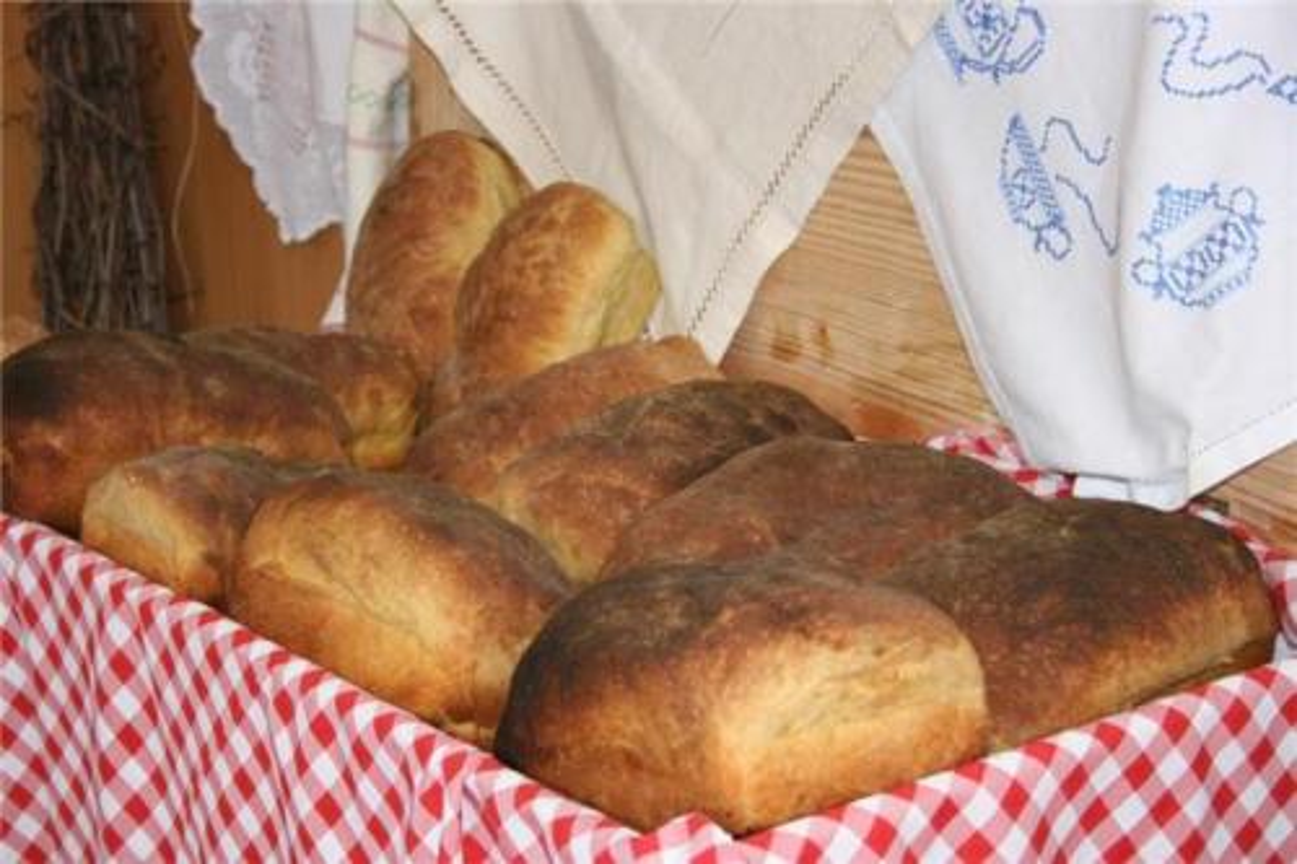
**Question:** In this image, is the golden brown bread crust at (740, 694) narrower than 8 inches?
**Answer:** Yep

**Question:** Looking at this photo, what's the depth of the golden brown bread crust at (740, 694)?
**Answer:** 1.094 meters

